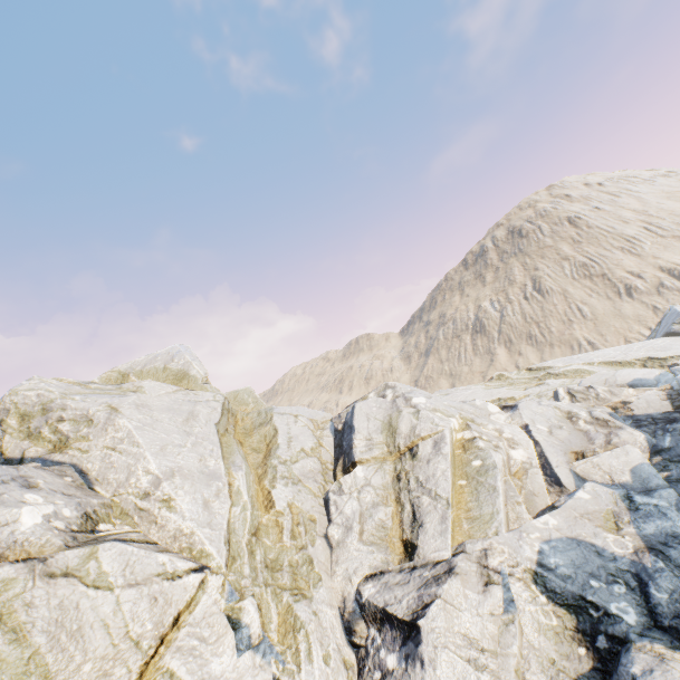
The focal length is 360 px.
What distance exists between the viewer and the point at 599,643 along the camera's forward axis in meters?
7.38

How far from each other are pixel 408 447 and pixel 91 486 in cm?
993

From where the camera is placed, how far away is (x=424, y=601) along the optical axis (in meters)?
8.45

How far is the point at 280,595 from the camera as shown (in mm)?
9377

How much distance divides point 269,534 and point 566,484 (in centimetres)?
992

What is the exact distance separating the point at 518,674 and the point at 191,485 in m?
8.82

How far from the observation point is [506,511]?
416 inches

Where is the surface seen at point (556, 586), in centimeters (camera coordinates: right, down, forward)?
(503, 574, 826)

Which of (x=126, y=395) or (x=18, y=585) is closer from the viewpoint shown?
(x=18, y=585)

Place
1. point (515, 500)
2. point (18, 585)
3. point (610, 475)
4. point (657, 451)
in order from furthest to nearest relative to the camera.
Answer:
1. point (657, 451)
2. point (610, 475)
3. point (515, 500)
4. point (18, 585)

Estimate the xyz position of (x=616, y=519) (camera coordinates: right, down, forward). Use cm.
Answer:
(738, 481, 950)

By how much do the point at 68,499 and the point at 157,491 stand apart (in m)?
2.04

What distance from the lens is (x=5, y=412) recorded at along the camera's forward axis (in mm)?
11860

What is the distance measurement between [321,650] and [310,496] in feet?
15.4

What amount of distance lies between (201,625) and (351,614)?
3.72 metres

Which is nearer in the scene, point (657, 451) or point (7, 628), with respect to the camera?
point (7, 628)

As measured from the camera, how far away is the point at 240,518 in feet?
33.8

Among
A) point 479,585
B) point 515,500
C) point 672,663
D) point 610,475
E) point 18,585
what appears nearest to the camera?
point 672,663

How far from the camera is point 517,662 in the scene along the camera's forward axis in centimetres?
728

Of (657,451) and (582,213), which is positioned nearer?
(657,451)

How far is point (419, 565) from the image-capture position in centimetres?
950

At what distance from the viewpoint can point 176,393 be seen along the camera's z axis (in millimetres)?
13760

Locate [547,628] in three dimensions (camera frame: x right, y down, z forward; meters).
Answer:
(4.53, 6.30, 7.77)
